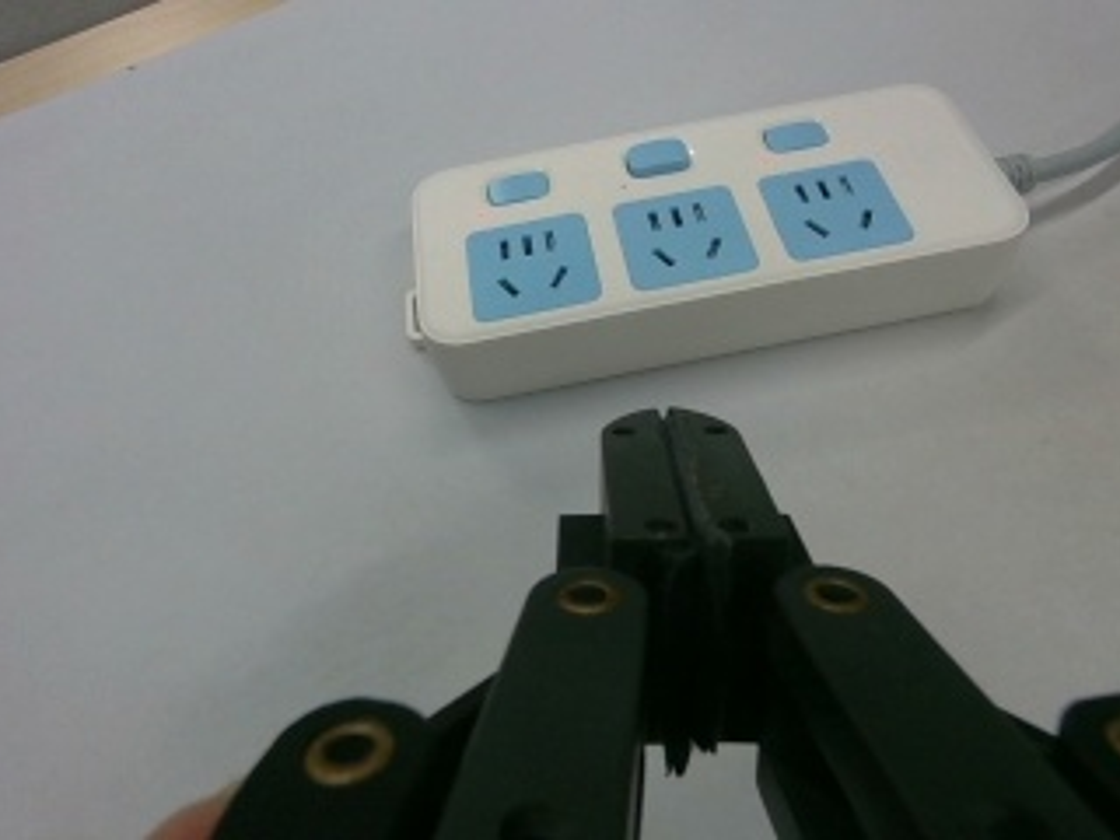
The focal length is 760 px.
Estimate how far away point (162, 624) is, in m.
0.190
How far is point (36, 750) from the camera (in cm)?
17.5
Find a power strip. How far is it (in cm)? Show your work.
Pixel: (698, 239)
Edge pixels: (411, 295), (1006, 181)
Span in the image = √((1006 - 411)² + (295 - 181)²) = 606 px
True span ≈ 17.0 cm
Depth = focal length × true span / span in the image = 760 × 17.0 / 606 = 21.3 cm
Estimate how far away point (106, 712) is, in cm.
17.9
